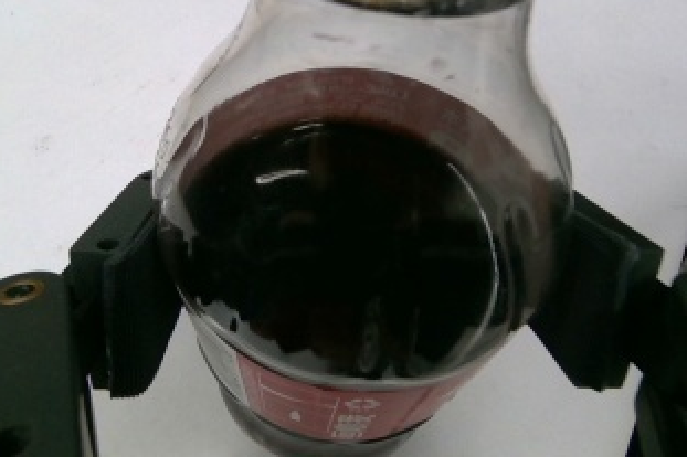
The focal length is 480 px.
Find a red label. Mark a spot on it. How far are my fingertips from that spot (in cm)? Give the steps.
Where the fingertips would meet: at (350, 200), depth ≈ 11.2 cm
Red label: at (319, 411), depth ≈ 8.1 cm
Forward = object depth - fingertip depth = 8.1 - 11.2 = -3.1 cm
Right of the fingertips ≈ -0.8 cm
Down from the fingertips ≈ 3.5 cm
Total distance = √(forward² + right² + down²) = √((-3.1)² + (-0.8)² + 3.5²) = 4.7 cm
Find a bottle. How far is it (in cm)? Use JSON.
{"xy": [361, 186], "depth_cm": 6.6}
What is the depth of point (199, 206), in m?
0.074
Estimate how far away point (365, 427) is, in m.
0.087
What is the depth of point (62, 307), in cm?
6.7
